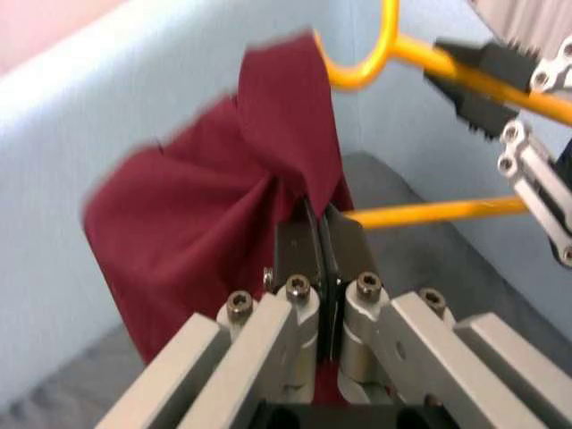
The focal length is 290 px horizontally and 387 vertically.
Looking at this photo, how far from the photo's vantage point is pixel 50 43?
0.389 meters

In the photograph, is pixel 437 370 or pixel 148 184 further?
pixel 148 184

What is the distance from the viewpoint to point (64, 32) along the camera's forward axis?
39.0cm

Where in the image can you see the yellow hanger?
(429, 212)

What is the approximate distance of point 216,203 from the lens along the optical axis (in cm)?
15.8

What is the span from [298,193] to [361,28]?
1.580 ft

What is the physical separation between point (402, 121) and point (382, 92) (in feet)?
0.208

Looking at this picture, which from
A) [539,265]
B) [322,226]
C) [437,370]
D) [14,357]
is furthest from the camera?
[14,357]

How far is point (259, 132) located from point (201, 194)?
47 mm

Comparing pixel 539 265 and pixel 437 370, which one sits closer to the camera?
pixel 437 370

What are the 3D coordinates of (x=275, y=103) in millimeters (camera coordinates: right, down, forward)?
(-3, -38, 131)

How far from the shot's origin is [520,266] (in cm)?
39.2

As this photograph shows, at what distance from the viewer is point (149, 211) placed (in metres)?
0.158

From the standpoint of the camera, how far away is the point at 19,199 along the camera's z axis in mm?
445

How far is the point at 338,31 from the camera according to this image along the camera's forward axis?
0.548 meters

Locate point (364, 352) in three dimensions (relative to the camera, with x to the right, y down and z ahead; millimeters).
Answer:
(27, 35, 98)

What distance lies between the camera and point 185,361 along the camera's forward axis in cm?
7.0

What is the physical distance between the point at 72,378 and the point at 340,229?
69.8 cm
